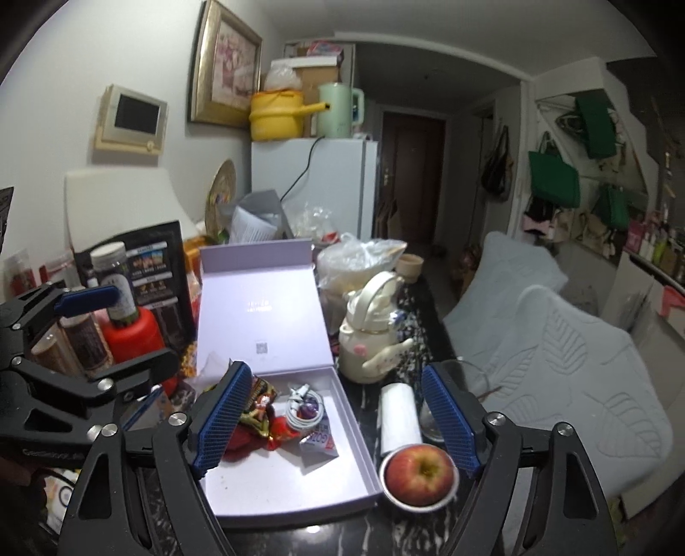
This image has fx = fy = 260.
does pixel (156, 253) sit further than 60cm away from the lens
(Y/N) N
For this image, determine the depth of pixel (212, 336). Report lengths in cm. Somewhere near 40.5cm.
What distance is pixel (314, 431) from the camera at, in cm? It's about 31.2cm away.
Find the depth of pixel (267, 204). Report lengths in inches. 23.6in, roughly.
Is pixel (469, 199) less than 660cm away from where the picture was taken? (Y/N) Y
